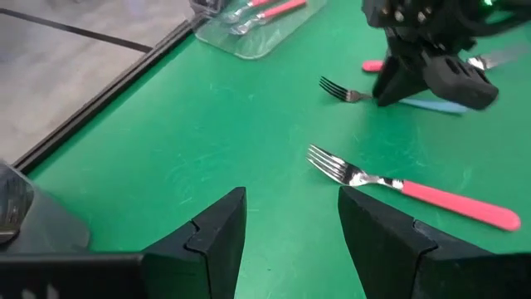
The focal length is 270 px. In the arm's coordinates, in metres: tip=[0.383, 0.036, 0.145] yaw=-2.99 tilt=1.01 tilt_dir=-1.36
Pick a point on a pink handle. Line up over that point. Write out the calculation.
Pink handle: pixel (494, 215)
Spot straight below the gripper: (295, 281)
Offset right in the picture ≈ 0.175 m
Offset up in the picture ≈ 0.047 m
Picture right, in the arm's axes = (cos(yaw), sin(yaw)) = (cos(-2.99), sin(-2.99)) = (-0.989, -0.151)
Picture up, in the arm's axes = (-sin(yaw), cos(yaw)) = (0.151, -0.989)
Move = offset right · picture right + offset up · picture up = 0.175 · (-0.989, -0.151) + 0.047 · (0.151, -0.989) = (-0.166, -0.073) m
New position = tip + move = (0.383, 0.036) + (-0.166, -0.073) = (0.217, -0.037) m
Length of the move = √((-0.166)² + (-0.073)²) = 0.181 m
Lined up already (within 0.02 m)? 0.181 ≥ 0.02, so no
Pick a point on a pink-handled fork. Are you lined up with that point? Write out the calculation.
Pink-handled fork: pixel (343, 173)
Spot straight below the gripper: (295, 281)
Offset right in the picture ≈ 0.055 m
Offset up in the picture ≈ 0.101 m
Picture right, in the arm's axes = (cos(yaw), sin(yaw)) = (cos(-2.99), sin(-2.99)) = (-0.989, -0.151)
Picture up, in the arm's axes = (-sin(yaw), cos(yaw)) = (0.151, -0.989)
Move = offset right · picture right + offset up · picture up = 0.055 · (-0.989, -0.151) + 0.101 · (0.151, -0.989) = (-0.039, -0.108) m
New position = tip + move = (0.383, 0.036) + (-0.039, -0.108) = (0.344, -0.072) m
Length of the move = √((-0.039)² + (-0.108)²) = 0.115 m
Lined up (within 0.02 m)? 0.115 ≥ 0.02, so no
